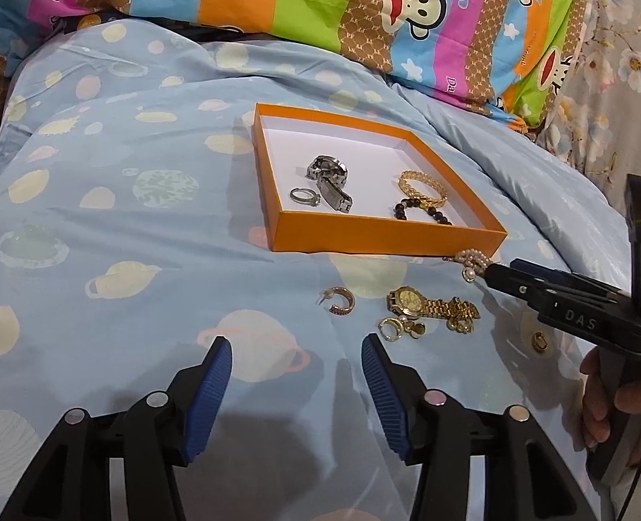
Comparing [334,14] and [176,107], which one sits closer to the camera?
[176,107]

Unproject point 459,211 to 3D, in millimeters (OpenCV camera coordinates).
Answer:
(147, -51, 289)

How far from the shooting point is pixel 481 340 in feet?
0.584

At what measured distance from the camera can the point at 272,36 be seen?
0.438 meters

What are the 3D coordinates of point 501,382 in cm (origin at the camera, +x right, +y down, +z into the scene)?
(11.9, 7.8, 15.8)

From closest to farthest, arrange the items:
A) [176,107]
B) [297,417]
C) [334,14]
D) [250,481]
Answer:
[250,481] < [297,417] < [176,107] < [334,14]

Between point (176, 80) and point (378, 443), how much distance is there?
0.534 metres

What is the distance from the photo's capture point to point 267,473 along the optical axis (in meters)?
0.097

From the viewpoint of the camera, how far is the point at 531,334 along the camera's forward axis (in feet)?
0.645

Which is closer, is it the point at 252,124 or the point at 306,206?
the point at 306,206

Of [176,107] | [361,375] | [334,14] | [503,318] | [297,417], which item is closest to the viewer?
[297,417]

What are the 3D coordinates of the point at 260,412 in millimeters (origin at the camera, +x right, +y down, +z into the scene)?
(-24, 65, 115)

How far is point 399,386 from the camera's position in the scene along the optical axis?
8.6 cm

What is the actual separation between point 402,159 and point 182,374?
1.142 ft

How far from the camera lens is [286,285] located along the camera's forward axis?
0.545 ft

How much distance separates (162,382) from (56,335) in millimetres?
63

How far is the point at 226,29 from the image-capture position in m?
0.445

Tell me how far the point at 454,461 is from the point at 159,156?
0.277 meters

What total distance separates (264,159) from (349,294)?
11.9cm

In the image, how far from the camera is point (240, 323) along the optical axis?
142mm

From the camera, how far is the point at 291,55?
43.9cm

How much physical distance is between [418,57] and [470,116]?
8.11 inches

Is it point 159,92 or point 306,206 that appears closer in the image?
point 306,206
